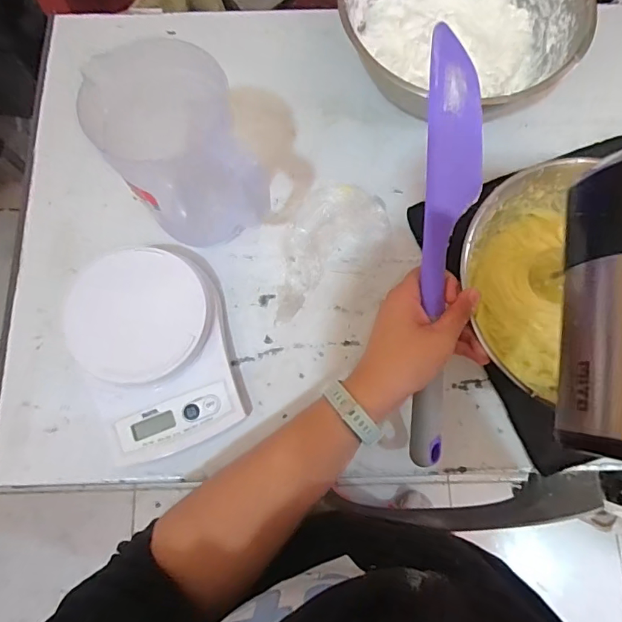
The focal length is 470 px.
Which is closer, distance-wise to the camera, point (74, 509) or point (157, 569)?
point (157, 569)

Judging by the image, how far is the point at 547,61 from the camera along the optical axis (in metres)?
0.492

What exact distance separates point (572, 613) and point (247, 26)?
57.07 inches

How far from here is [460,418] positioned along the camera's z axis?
1.462 ft

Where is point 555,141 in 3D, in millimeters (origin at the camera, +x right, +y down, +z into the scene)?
(272, -189, 525)

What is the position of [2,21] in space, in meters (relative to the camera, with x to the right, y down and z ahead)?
(-0.740, -0.695, 1.135)

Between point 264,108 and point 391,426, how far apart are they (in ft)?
1.166

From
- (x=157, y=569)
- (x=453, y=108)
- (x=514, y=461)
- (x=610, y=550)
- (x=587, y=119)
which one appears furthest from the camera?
(x=610, y=550)

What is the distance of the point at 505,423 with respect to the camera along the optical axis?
44.3cm

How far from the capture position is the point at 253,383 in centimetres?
45.4

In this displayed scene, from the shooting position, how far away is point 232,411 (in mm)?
431

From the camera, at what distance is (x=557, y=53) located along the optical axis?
1.588ft

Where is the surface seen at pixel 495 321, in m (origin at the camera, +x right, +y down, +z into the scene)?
(0.169, 0.010, 0.432)

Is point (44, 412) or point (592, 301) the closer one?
point (592, 301)

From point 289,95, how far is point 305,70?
0.132 feet

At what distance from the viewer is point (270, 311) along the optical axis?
0.471 m

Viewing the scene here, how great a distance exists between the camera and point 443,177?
0.353 m

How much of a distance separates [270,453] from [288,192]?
28.1cm

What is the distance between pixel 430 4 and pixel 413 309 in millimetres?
370

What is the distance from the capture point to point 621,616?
3.686 feet

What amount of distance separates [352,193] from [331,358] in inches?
6.91

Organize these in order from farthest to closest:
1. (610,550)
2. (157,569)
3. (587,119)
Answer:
1. (610,550)
2. (587,119)
3. (157,569)
